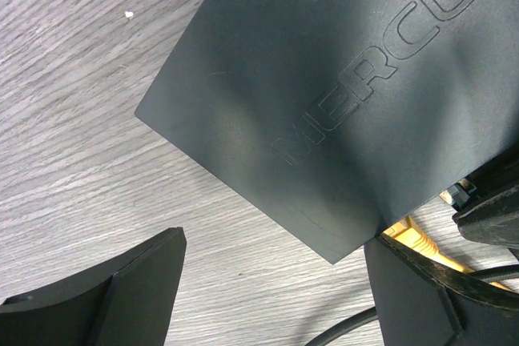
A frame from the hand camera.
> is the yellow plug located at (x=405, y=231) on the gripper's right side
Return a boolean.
true
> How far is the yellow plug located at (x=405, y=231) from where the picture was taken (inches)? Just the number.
6.0
